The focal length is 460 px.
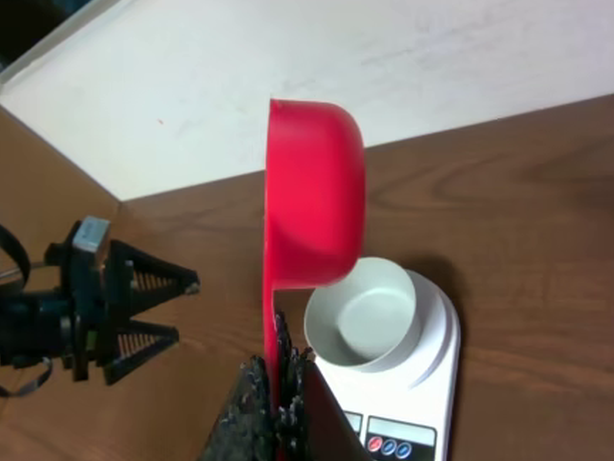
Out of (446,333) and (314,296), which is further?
(314,296)

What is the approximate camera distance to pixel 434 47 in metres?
0.562

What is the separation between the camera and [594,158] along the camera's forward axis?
1.700 ft

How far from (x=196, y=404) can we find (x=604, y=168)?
555 mm

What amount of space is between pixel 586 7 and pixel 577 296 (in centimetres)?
28.9

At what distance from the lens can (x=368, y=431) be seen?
448 mm

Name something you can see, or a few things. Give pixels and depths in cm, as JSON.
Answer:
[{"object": "scoop", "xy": [313, 195], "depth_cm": 10.1}, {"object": "bowl", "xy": [363, 312], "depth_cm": 50.7}]

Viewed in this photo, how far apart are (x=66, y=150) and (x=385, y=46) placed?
76.7cm

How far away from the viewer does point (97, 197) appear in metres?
1.069

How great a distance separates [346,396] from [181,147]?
577mm

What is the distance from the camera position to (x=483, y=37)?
0.538 metres

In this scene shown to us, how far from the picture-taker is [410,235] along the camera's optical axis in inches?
23.10

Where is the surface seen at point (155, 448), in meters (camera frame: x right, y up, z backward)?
(-0.203, -0.293, -0.596)

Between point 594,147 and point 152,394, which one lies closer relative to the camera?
point 594,147

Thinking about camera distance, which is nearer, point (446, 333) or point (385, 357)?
point (385, 357)

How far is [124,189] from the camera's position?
106.6 centimetres

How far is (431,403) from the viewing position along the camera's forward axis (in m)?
0.431

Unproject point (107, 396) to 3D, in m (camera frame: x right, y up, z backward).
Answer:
(-0.324, -0.269, -0.716)
